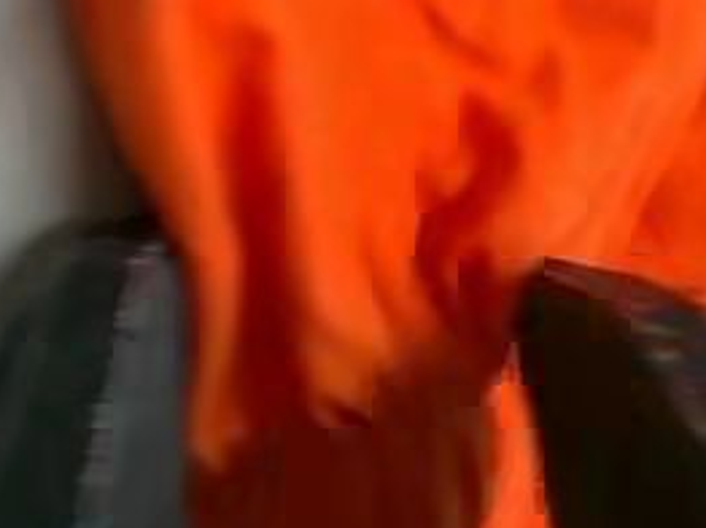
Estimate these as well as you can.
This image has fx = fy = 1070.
1. distance camera the spot at x=701, y=49
(Unit: cm) Spell it out.
twelve centimetres
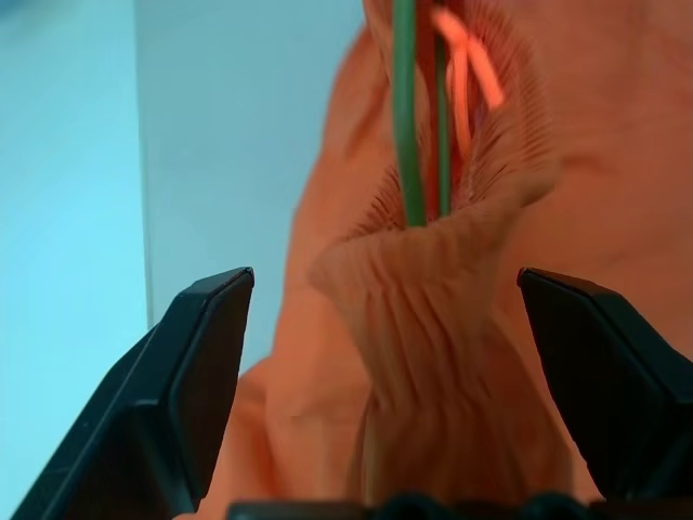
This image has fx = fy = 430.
2. distance camera the spot at x=628, y=335
(Unit: cm) Spell it out.
seven centimetres
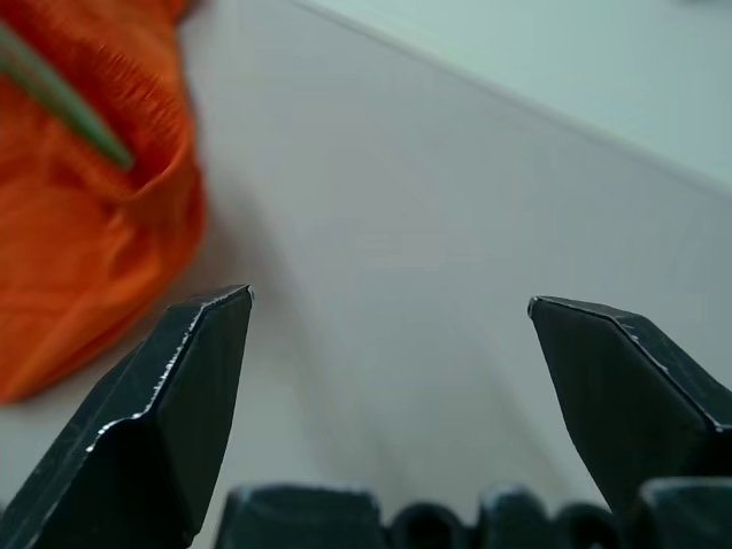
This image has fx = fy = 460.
3. distance camera the spot at x=618, y=504
(Unit: cm) Spell it out.
seven centimetres
